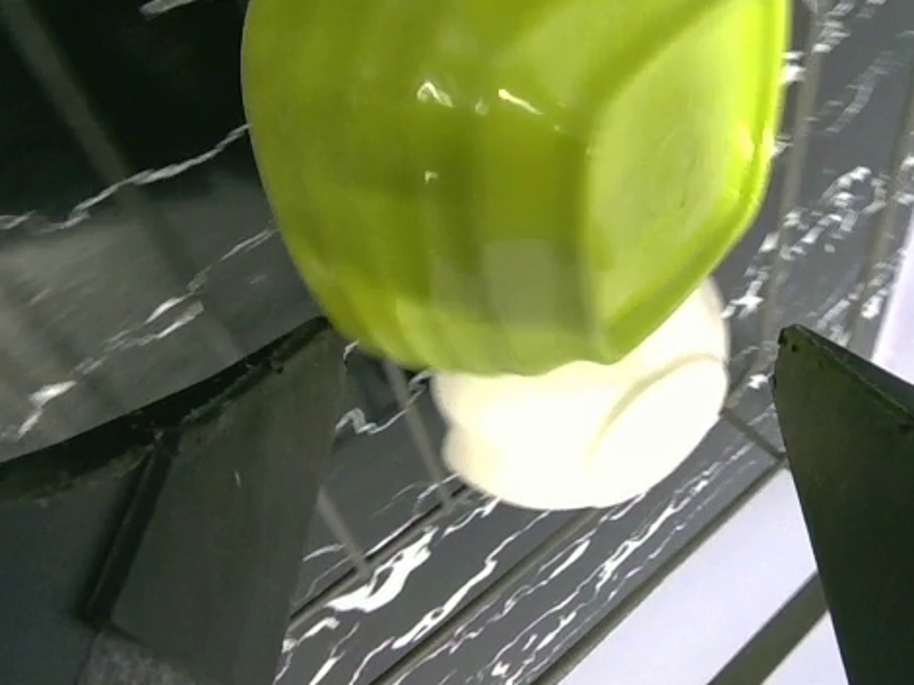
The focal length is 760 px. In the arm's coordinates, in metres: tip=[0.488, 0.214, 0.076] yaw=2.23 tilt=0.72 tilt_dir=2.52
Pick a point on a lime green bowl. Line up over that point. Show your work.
Lime green bowl: pixel (511, 53)
Going straight down, the gripper lands at: (388, 194)
Error right in the picture ~ -0.013 m (measured in the arm's xy plane; from this camera angle, the point appears right of the landing spot)
Error up in the picture ~ 0.067 m
Picture right, in the arm's axes = (cos(yaw), sin(yaw)) = (cos(2.23), sin(2.23)) = (-0.612, 0.790)
Picture up, in the arm's axes = (-sin(yaw), cos(yaw)) = (-0.790, -0.612)
Move = error right * picture right + error up * picture up = -0.013 * (-0.612, 0.790) + 0.067 * (-0.790, -0.612) = (-0.045, -0.051) m
New position = tip + move = (0.488, 0.214) + (-0.045, -0.051) = (0.443, 0.163) m
Length of the move = sqrt((-0.045)**2 + (-0.051)**2) = 0.068 m
Lined up before moving (within 0.02 m)? 0.068 >= 0.02, so no
